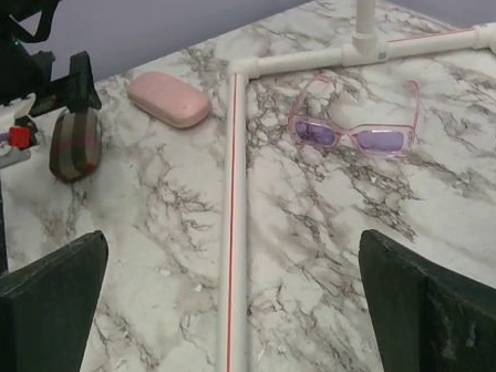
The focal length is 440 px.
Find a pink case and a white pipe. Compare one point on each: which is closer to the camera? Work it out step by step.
Pink case: at (173, 102), depth ≈ 59.7 cm
White pipe: at (233, 334), depth ≈ 34.6 cm
Comparison: 34.6 < 59.7
Closer to the camera: white pipe
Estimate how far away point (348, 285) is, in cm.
39.2
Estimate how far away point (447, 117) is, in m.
0.534
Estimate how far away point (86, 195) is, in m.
0.539
